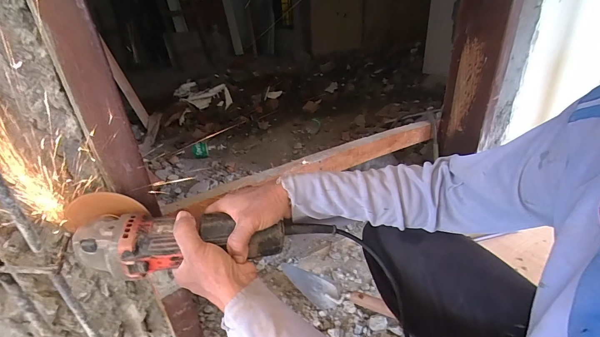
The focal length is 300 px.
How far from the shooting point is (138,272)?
1.136 ft

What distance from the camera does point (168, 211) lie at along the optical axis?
0.597 meters

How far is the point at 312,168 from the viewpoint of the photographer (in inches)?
28.71

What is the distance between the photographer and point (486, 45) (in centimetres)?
73.2

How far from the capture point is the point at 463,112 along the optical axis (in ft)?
2.768

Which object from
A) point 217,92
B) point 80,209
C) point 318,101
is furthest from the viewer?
point 318,101

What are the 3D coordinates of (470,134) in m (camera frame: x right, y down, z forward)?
(0.484, -0.098, 0.860)

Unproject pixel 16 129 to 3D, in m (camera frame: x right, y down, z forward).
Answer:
(-0.308, -0.043, 0.328)

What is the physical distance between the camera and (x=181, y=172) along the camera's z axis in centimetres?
148.9

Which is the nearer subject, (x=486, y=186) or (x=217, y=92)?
(x=486, y=186)

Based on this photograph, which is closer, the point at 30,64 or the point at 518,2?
the point at 30,64

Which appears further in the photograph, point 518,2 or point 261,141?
point 261,141

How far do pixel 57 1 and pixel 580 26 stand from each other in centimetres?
118.6

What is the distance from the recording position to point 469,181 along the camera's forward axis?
1.126ft

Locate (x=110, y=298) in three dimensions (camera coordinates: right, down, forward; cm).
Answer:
(-28.6, 19.6, 45.6)

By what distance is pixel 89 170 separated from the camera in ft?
1.277

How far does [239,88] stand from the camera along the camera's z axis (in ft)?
6.998

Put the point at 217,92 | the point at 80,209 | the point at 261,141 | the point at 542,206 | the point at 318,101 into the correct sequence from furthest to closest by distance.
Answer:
the point at 318,101
the point at 217,92
the point at 261,141
the point at 80,209
the point at 542,206

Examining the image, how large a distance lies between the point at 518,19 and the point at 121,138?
2.841 feet

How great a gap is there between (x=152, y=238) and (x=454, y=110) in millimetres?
835

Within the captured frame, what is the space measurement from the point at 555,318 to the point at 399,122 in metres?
1.421

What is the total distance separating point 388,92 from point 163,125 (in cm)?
168.3

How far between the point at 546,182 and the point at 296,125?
5.833ft
